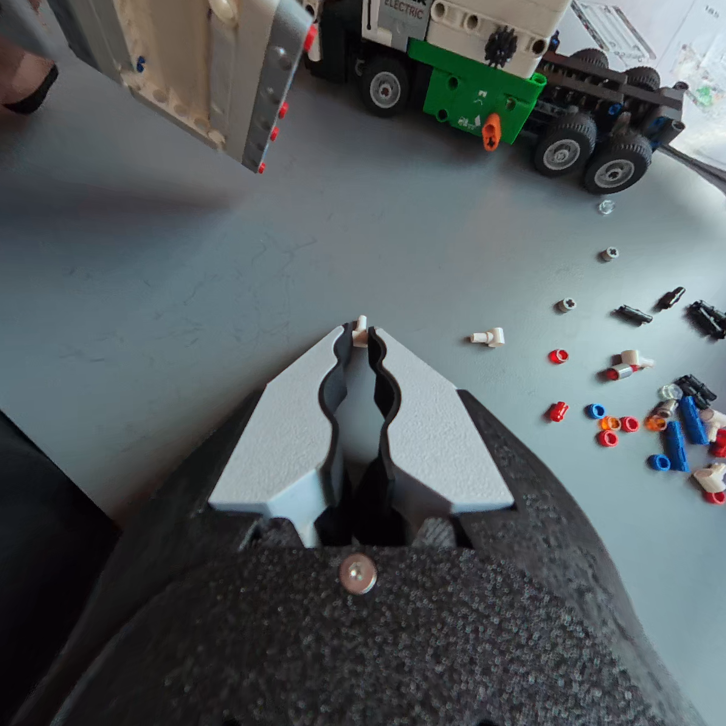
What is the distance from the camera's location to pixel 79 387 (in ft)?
0.45

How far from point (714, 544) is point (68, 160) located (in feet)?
1.24

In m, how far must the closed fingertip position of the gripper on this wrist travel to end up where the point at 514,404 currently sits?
0.08

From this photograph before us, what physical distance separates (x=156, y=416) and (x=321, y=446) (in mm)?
102

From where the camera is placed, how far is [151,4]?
9.0 cm

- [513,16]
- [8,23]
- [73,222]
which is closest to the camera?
[8,23]

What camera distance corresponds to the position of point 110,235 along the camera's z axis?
0.16m

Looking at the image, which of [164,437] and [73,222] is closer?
[164,437]

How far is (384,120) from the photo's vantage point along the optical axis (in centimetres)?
19.2

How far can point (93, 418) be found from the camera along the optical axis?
0.438 ft

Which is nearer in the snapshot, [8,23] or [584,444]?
[8,23]

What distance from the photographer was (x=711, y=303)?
17.7 cm

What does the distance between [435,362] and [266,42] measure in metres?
0.13

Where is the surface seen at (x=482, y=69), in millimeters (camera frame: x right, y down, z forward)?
(60, -147, 152)

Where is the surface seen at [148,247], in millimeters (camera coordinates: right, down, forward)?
(-110, -59, 156)

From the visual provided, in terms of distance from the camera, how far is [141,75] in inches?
4.59

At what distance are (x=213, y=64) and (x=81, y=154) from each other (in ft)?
0.42

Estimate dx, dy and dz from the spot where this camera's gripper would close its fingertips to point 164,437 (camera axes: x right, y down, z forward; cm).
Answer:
(-8.7, 4.8, -1.8)

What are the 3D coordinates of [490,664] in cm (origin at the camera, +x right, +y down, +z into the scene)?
(1.7, 4.0, 4.1)

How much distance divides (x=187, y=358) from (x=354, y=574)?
12.9 cm

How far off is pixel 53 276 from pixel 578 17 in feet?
1.25

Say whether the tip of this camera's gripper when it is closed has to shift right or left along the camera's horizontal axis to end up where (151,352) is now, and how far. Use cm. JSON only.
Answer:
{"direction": "left", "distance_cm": 9.9}

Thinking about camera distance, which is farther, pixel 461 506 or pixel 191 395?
pixel 191 395

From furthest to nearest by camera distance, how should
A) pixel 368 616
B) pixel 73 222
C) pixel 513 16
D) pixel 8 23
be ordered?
1. pixel 73 222
2. pixel 513 16
3. pixel 8 23
4. pixel 368 616

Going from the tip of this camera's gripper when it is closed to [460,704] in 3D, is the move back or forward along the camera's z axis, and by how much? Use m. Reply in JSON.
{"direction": "back", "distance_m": 0.115}

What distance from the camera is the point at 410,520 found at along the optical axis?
0.07 m

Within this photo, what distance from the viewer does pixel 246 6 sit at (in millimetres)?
76
